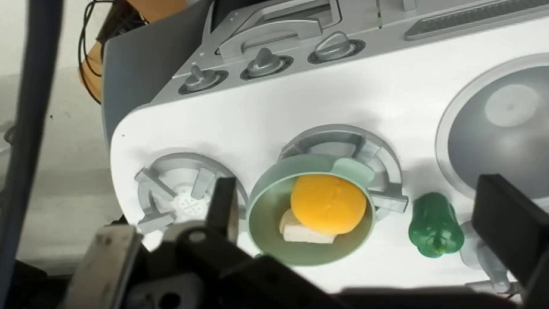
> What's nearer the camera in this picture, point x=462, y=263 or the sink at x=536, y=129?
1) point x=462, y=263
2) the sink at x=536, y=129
2)
